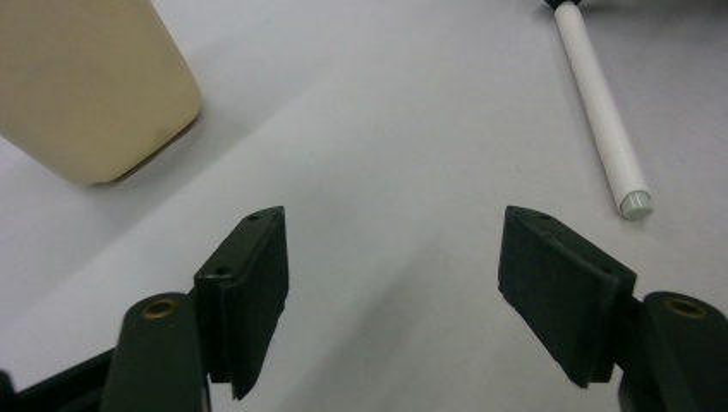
Operator: Does the camera see the spot at (675,316) from a shorter distance than the spot at (661,193)? Return a boolean.
Robot: true
Operator: Can you tell me whether the spot at (639,167) or the spot at (232,294) is closer to the camera? Tell me briefly.
Robot: It's the spot at (232,294).
Operator: what is distance of the spot at (304,268) to the camera
Tell me briefly.
Robot: Its depth is about 16.2 cm.
Operator: How far apart are the spot at (639,167) and the spot at (661,193) in real space, point to point? Tell me briefly.
Robot: ~1.5 cm
Operator: Where along the depth axis is the spot at (134,30), counting from the camera? Tell me briefly.
Robot: Roughly 16.0 cm.
